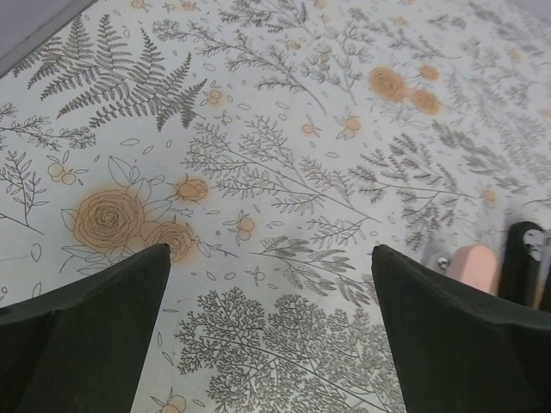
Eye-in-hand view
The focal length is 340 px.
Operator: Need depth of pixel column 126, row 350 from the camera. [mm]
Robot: 109 mm
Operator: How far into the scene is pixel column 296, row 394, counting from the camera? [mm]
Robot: 203 mm
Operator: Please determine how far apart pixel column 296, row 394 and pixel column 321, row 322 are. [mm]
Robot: 46 mm
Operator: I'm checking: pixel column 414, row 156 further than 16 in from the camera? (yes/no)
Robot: no
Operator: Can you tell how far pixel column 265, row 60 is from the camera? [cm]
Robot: 28.9 cm
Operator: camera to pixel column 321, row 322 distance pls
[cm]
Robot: 22.2 cm
